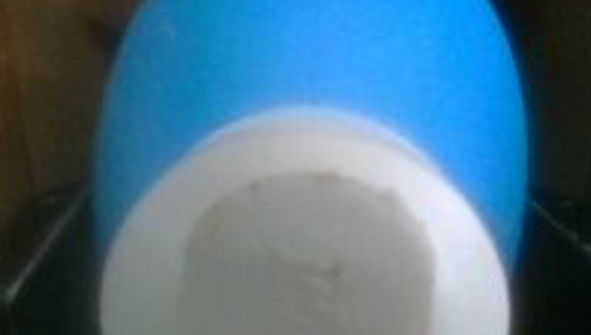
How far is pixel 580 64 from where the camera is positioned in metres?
0.11

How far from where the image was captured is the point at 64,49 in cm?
11.8

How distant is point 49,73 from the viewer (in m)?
0.11

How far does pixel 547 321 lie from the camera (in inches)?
3.34

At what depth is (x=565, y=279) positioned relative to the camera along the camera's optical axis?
0.266 ft

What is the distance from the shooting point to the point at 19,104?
0.10 meters

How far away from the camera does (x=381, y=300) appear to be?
6.1cm

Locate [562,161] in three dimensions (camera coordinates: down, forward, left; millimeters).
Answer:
(-1, 115, -45)

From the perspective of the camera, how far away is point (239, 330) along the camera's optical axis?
6.2 centimetres

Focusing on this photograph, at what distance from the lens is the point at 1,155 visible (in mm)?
81
